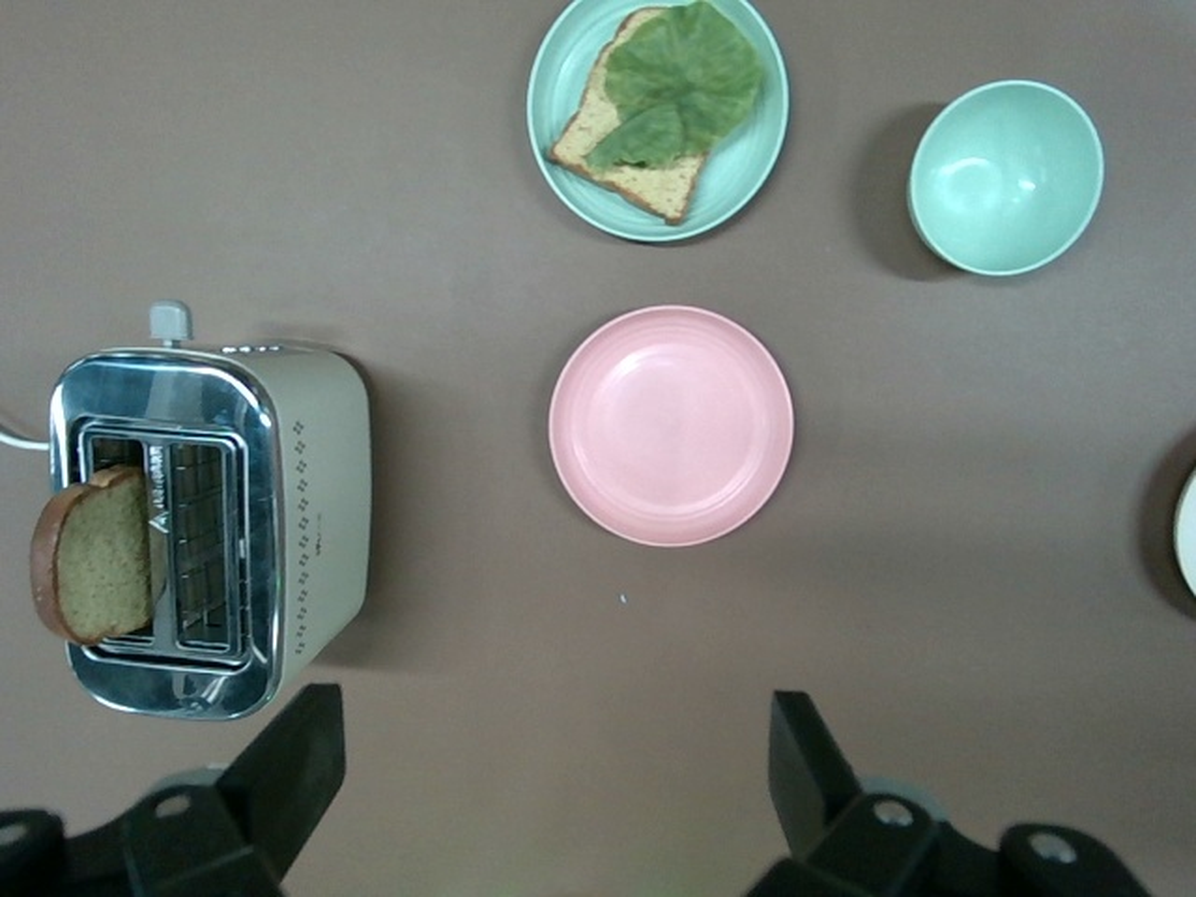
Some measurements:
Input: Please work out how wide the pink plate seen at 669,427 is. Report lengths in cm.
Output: ~20.2 centimetres
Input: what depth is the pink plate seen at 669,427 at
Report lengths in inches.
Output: ~24.1 inches
